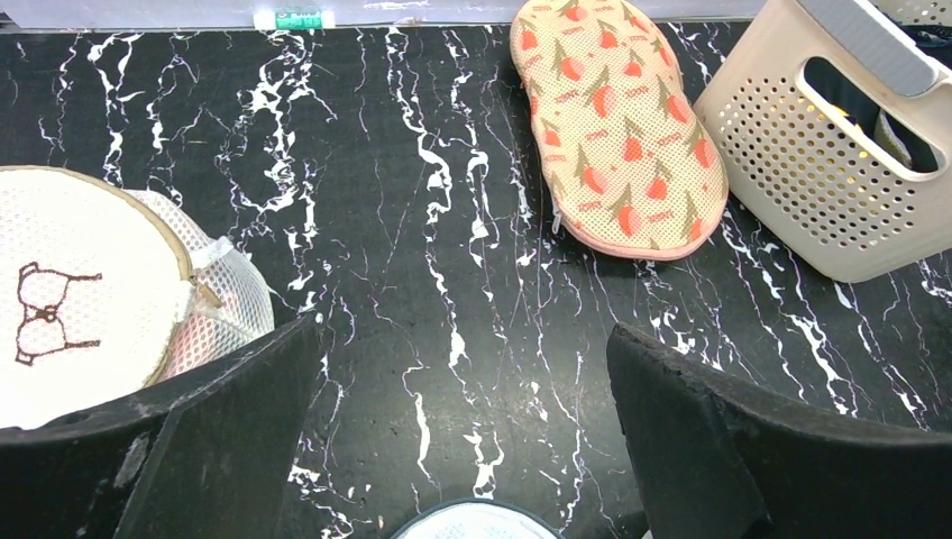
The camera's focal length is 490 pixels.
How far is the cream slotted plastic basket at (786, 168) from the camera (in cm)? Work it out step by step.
Actual span ≈ 18.4 cm
Edges: (771, 229), (921, 50)
Span in the image = √((921 − 771)² + (229 − 50)²) = 234 px
Depth = focal length × actual span ÷ span in the image = 490 × 18.4 ÷ 234 = 38.5 cm
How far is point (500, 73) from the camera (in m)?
0.508
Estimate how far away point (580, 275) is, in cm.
42.5
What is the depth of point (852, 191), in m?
0.377
